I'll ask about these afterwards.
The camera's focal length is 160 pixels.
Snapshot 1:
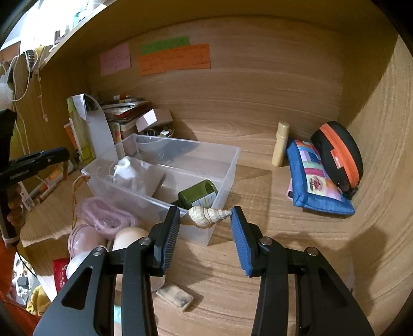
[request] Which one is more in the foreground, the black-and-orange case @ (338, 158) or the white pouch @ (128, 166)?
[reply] black-and-orange case
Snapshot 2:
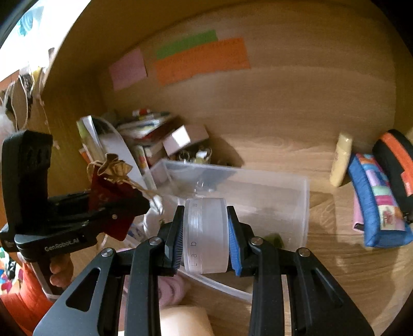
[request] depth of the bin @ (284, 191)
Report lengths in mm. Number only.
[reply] 206
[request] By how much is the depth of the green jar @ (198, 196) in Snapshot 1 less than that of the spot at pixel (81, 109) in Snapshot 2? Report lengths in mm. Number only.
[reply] 128
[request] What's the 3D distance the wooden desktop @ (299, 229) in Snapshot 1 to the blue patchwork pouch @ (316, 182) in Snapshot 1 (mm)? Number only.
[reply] 80
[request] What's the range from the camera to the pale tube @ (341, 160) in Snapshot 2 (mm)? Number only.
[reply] 200
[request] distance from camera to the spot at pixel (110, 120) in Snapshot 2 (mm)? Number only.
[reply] 428
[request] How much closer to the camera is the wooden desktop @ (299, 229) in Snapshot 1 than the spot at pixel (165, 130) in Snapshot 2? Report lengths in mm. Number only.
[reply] 126
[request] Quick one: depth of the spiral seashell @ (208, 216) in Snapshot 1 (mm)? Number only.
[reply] 122
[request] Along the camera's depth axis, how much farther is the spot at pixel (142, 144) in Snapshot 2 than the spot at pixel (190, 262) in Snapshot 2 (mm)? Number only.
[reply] 214
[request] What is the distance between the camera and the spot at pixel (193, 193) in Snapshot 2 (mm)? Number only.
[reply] 319
